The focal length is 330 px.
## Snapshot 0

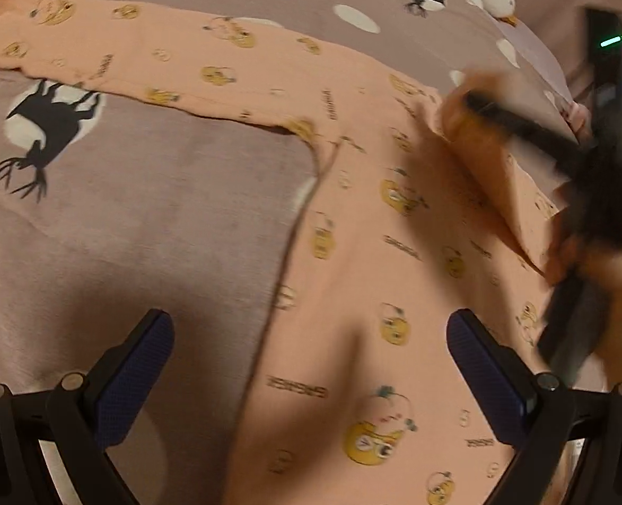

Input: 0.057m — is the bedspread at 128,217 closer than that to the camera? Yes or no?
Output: No.
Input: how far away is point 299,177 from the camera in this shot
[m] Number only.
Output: 0.201
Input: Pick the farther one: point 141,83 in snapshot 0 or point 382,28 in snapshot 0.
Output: point 382,28 in snapshot 0
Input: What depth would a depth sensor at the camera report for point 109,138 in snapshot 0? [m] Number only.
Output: 0.151
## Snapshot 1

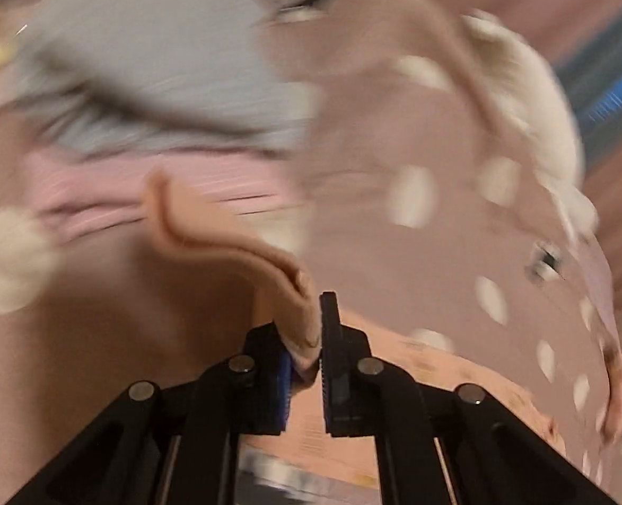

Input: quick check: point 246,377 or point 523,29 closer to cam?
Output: point 246,377
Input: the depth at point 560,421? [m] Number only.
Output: 0.376
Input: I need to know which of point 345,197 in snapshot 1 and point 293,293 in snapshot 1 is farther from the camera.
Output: point 345,197 in snapshot 1
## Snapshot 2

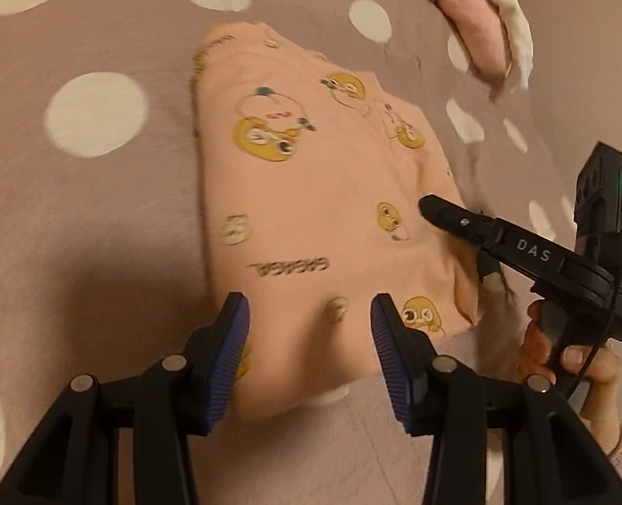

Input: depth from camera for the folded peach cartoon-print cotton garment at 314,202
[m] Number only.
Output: 0.164
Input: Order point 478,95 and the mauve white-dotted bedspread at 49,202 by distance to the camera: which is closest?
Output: mauve white-dotted bedspread at 49,202
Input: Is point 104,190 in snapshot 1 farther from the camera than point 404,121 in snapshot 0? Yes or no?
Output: No.
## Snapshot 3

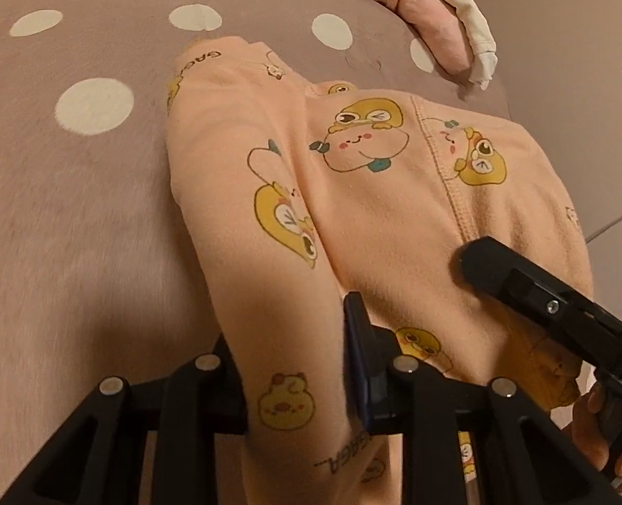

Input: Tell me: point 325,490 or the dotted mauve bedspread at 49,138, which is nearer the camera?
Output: point 325,490
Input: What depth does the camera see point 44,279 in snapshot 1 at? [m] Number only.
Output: 0.127
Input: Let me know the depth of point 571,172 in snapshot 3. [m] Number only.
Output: 0.789
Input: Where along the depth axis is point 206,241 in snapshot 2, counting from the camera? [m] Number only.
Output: 0.157
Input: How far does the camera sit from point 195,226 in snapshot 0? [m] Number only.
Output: 0.158
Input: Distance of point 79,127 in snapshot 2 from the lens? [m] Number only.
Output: 0.138
